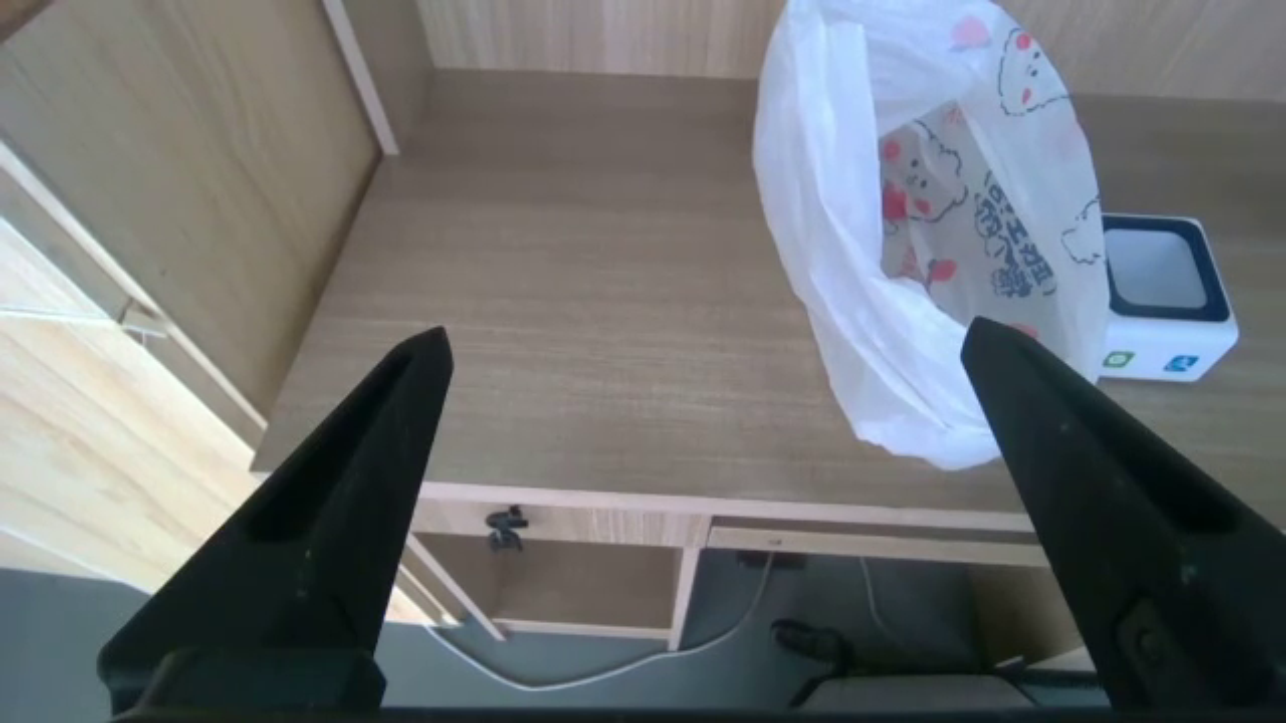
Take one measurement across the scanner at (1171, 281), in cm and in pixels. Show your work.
Actual size ≈ 11.5 cm
Edges: (1169, 380), (1173, 217)
Size in pixels = √((1173 - 1169)² + (380 - 217)²) = 163 px
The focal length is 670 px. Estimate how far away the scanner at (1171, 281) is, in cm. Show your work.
Distance = focal length × actual size / size in pixels = 670 × 11.5 / 163 = 47.3 cm
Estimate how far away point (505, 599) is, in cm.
91.5
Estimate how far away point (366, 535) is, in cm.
9.4
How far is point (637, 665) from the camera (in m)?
0.974
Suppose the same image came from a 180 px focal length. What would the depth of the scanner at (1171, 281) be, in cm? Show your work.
Distance = focal length × actual size / size in pixels = 180 × 11.5 / 163 = 12.7 cm
